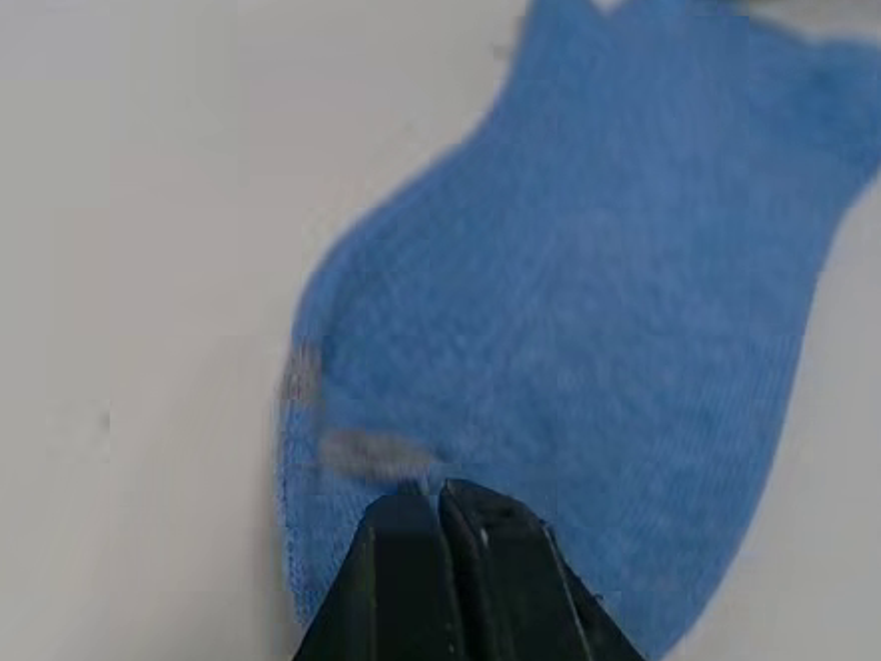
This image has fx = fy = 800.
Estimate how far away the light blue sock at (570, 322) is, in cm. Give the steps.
Actual span ≈ 7.5 cm
Endpoints: (353, 230), (785, 414)
Span in pixels = √((785 - 353)² + (414 - 230)²) = 470 px
Depth = focal length · actual span / span in pixels = 800 · 7.5 / 470 = 12.8 cm
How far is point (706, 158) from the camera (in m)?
0.15
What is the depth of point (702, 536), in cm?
10.7
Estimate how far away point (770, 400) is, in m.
0.12
